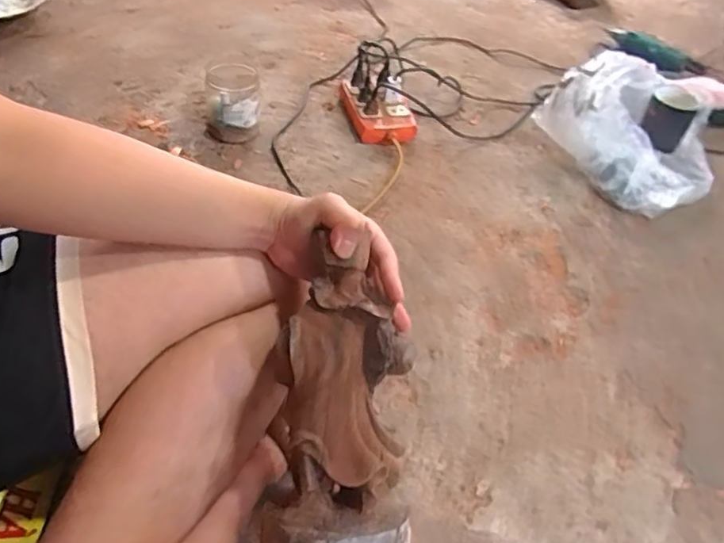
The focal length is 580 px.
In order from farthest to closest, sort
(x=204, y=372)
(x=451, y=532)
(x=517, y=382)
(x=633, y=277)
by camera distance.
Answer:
(x=633, y=277) > (x=517, y=382) > (x=451, y=532) > (x=204, y=372)

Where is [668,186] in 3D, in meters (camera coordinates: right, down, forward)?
(0.496, -0.139, 0.994)

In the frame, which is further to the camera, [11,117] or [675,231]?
[675,231]

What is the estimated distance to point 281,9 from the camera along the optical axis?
1314 millimetres

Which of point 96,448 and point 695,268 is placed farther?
point 695,268

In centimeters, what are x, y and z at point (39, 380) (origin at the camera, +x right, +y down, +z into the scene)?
(-26.8, 9.1, 46.7)

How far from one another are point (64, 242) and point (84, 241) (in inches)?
0.62

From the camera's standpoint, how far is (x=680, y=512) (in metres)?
0.669

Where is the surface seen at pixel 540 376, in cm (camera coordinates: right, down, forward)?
(22.6, 13.3, 76.9)

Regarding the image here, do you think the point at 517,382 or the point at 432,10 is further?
the point at 432,10

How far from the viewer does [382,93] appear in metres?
1.038

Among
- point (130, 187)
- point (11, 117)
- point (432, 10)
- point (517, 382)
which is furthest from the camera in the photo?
point (432, 10)

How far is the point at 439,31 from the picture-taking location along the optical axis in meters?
1.350

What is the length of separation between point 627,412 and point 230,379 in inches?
20.08

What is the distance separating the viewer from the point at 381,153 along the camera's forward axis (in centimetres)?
102.8

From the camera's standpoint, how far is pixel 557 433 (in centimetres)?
72.1

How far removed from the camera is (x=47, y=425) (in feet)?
1.527

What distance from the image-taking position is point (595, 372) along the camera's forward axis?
0.780m

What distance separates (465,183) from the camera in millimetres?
1006

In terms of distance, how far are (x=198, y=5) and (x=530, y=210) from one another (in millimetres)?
865

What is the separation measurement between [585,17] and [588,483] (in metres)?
1.190

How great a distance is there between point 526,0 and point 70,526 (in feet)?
5.037

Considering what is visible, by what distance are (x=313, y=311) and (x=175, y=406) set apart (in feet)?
0.455
